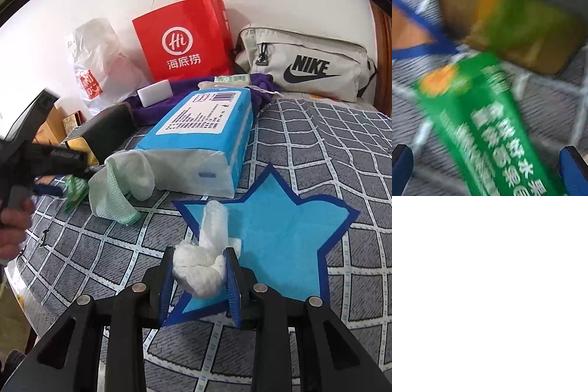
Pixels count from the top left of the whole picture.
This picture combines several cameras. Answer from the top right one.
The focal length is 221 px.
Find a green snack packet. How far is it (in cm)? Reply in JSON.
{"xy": [487, 146], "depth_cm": 10.6}
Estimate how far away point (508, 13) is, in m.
0.095
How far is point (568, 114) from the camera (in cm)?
12.7
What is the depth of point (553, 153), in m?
0.119
